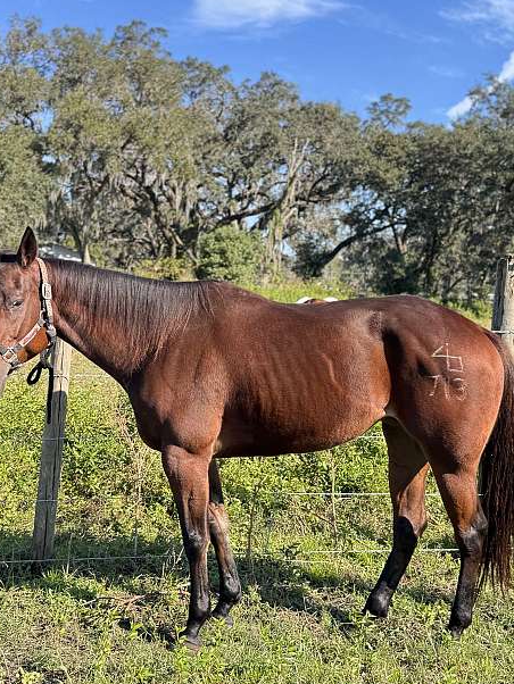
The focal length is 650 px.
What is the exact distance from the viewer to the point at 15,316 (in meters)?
3.25

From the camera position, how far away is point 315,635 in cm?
353

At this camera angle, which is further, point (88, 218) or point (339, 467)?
point (88, 218)

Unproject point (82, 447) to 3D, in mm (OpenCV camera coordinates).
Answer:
(-1341, 805, 4964)

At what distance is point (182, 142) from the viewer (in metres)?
32.8

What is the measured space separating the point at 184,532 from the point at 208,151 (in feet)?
116

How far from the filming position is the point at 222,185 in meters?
37.4

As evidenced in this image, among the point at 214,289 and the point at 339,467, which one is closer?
the point at 214,289

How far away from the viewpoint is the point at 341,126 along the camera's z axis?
3877 cm

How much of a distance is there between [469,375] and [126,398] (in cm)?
320

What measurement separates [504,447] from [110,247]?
1538 inches

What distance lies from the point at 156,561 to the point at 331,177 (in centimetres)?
3727

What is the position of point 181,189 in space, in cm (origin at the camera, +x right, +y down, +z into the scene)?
(-428, -866, 3618)

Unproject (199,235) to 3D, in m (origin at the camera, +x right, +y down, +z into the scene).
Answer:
(-3.30, -6.11, 36.84)

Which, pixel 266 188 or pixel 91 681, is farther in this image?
pixel 266 188

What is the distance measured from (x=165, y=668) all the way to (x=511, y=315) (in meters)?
3.12

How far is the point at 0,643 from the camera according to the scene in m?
3.30

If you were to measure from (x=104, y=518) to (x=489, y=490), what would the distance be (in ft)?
9.13

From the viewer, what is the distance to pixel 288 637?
11.2 feet

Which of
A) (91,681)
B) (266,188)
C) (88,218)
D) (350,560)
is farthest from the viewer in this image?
(266,188)

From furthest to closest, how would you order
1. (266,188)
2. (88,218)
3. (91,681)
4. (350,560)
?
1. (266,188)
2. (88,218)
3. (350,560)
4. (91,681)

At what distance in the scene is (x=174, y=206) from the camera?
1447 inches

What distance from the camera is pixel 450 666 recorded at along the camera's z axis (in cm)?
323
